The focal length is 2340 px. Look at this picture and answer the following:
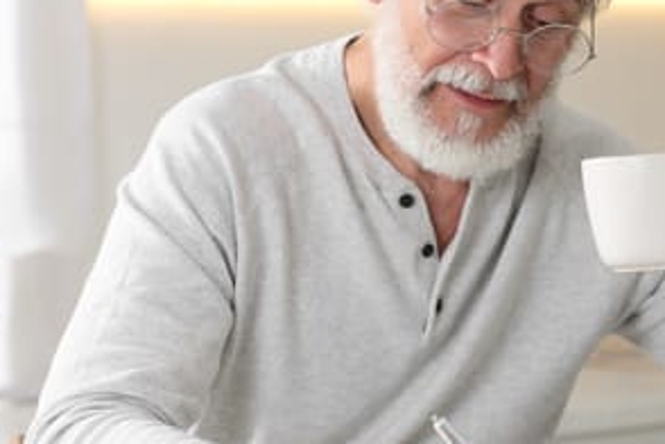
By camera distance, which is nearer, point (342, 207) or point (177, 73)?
point (342, 207)

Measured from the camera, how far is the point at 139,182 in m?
2.10

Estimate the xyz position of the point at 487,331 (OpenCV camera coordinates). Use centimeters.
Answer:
(15, 10, 219)

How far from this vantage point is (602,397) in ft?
11.5

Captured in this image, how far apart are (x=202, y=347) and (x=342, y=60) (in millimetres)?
402

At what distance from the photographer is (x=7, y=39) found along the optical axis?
11.7 feet

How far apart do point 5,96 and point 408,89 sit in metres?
1.58

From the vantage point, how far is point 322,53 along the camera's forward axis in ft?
7.49

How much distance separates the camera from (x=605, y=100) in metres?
4.21

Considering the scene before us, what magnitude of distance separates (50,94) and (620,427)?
1.00 metres

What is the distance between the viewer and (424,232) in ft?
7.16

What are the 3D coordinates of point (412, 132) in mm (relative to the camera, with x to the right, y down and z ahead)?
(73, -81, 2123)

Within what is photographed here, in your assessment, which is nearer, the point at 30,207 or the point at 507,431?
the point at 507,431

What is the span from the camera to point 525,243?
7.33 feet

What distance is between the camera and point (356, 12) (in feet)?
12.7

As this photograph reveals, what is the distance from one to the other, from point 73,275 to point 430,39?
1647 mm

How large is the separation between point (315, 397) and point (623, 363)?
1829mm

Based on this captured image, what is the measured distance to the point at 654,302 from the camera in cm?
226

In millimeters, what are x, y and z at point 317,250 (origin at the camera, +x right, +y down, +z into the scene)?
(-14, 26, 2165)

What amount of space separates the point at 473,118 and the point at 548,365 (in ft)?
0.90

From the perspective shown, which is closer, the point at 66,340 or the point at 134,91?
the point at 66,340
